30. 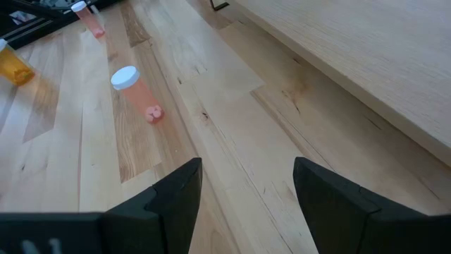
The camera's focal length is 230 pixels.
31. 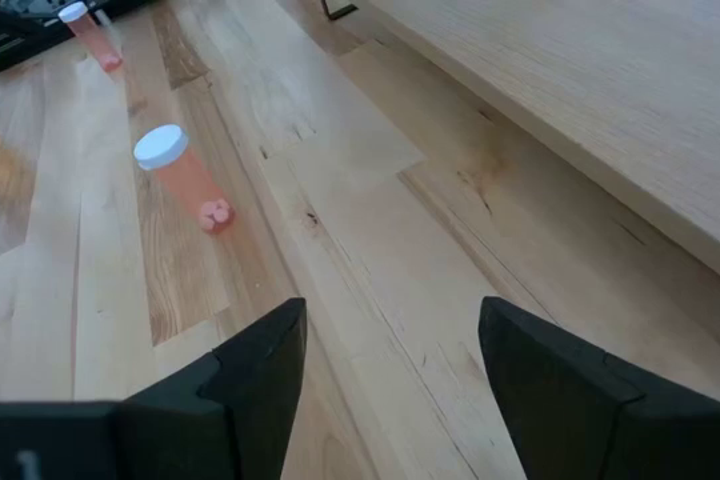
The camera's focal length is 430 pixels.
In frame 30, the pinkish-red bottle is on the left.
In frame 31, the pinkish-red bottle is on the left.
